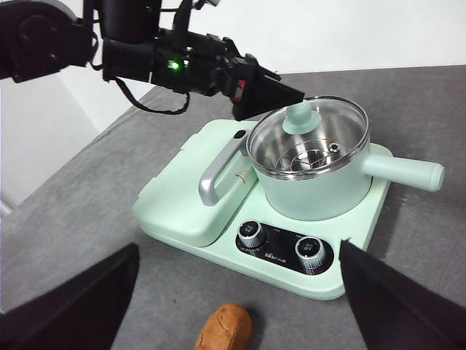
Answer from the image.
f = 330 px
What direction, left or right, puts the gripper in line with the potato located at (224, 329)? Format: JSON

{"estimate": "left"}

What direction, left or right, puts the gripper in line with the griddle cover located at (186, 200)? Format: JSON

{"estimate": "left"}

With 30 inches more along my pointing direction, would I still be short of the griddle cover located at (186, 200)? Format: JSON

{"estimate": false}

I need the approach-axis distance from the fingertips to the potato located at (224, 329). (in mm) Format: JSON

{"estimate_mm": 185}

